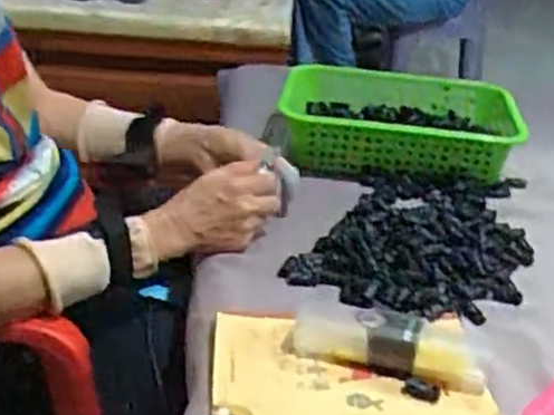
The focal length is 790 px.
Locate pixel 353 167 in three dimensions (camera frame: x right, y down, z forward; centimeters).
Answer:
(9.4, -4.9, 97.2)

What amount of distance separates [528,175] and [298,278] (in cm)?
39.8

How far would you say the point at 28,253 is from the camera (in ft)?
2.29

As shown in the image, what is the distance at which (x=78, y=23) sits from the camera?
1891 mm

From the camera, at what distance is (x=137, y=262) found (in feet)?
2.50

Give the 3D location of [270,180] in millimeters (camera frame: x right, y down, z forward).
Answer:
(-6, -28, 809)

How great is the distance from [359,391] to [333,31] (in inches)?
78.76

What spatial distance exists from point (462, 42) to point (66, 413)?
2.34 meters

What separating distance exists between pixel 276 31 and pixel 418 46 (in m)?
1.15

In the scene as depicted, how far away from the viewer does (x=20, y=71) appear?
0.94 metres

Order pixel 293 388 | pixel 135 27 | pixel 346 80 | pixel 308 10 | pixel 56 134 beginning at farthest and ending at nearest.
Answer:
1. pixel 308 10
2. pixel 135 27
3. pixel 346 80
4. pixel 56 134
5. pixel 293 388

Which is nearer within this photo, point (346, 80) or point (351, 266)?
point (351, 266)

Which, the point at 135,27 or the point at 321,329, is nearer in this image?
the point at 321,329

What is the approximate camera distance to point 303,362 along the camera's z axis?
2.063 ft

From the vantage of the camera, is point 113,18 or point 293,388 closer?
point 293,388

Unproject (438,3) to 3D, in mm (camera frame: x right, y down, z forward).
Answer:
(527, -666, 2544)

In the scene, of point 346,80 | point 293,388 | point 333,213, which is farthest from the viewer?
point 346,80

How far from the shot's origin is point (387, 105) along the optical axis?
109.8cm

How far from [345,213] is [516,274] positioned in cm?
18.6

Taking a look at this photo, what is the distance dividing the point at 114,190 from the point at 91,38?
3.427ft

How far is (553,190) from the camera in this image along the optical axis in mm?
984

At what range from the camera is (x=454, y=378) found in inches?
23.84

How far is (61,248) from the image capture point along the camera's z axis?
72.0 cm
